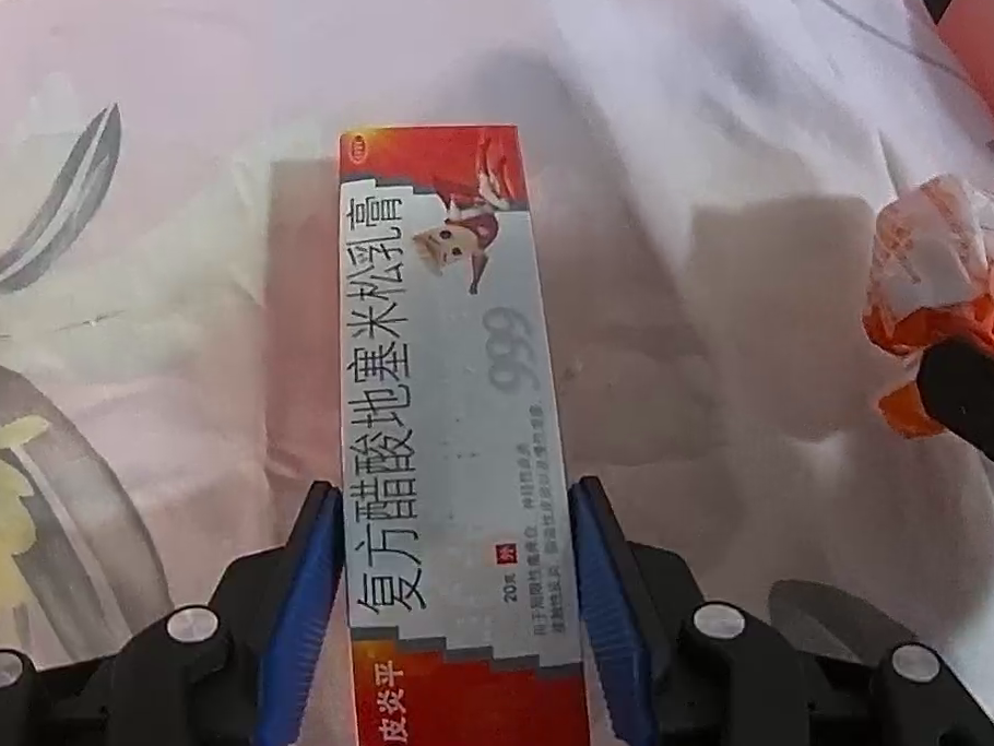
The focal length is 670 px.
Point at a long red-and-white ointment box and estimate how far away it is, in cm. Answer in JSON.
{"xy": [468, 670], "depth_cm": 10.1}
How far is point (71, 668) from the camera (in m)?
0.072
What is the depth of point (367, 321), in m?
0.127
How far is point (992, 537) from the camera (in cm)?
13.5
